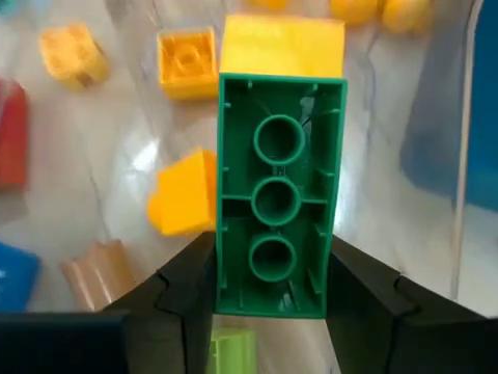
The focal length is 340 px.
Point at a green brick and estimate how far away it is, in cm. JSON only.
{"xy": [280, 275], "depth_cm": 9.1}
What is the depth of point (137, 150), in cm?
20.9
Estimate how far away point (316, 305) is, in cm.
9.4
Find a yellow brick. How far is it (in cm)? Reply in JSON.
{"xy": [73, 55], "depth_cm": 20.3}
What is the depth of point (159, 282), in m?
0.07
